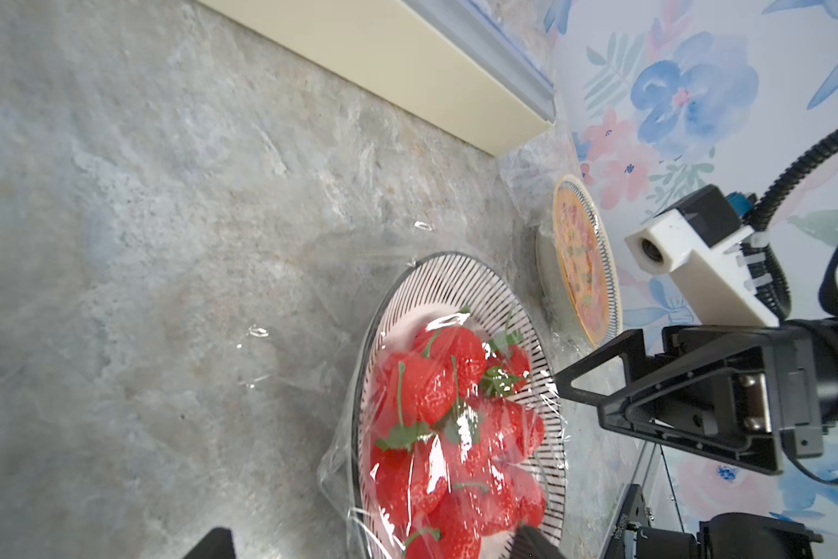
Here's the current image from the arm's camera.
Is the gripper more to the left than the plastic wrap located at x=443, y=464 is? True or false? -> true
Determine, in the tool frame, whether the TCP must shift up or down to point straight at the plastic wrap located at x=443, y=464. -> down
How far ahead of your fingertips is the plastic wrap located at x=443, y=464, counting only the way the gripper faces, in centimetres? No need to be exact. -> 7
